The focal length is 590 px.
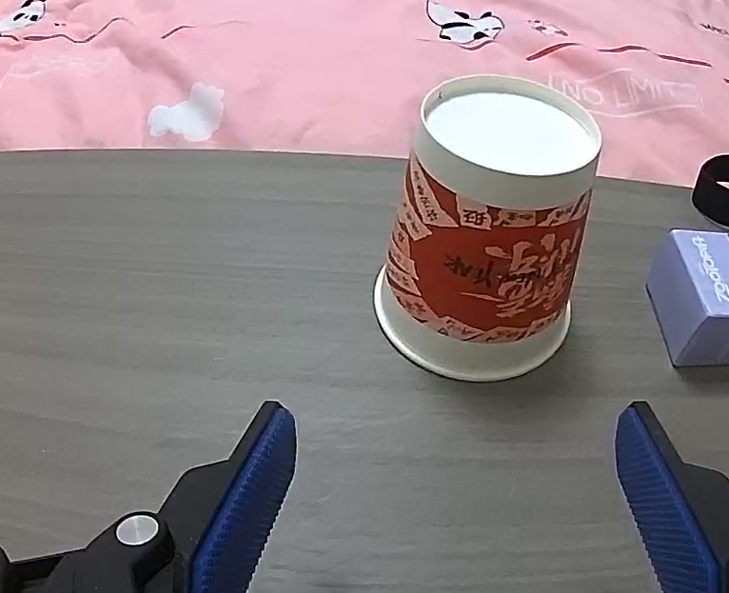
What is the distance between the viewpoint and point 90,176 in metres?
0.266

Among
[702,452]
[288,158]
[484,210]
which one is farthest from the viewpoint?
[288,158]

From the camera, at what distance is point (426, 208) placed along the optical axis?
163mm

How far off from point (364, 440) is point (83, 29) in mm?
596

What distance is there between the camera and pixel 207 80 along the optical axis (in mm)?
438

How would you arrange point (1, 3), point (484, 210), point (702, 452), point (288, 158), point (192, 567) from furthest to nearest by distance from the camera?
point (1, 3) → point (288, 158) → point (702, 452) → point (484, 210) → point (192, 567)

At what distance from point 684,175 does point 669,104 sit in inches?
2.93

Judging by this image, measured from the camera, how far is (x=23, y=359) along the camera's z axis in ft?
0.650

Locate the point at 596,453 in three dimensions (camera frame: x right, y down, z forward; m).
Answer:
(0.074, 0.052, 0.175)

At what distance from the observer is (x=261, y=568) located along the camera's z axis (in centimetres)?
15.4

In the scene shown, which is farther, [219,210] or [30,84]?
[30,84]

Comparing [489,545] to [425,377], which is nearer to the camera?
[489,545]

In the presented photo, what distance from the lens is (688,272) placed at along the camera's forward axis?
18.6 cm

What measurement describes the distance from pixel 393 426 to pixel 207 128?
0.300 meters

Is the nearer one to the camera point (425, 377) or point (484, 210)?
point (484, 210)

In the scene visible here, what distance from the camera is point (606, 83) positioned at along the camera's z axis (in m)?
0.452

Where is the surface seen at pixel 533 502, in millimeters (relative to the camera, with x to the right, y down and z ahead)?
(50, 63, 166)

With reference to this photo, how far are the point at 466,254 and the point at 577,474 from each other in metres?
0.079

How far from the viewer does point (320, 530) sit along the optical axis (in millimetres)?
162

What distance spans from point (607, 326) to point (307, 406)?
116 mm

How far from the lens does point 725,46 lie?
1.935ft

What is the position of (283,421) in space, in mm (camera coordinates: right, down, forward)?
(-16, 24, 114)

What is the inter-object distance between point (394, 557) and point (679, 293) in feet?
0.448
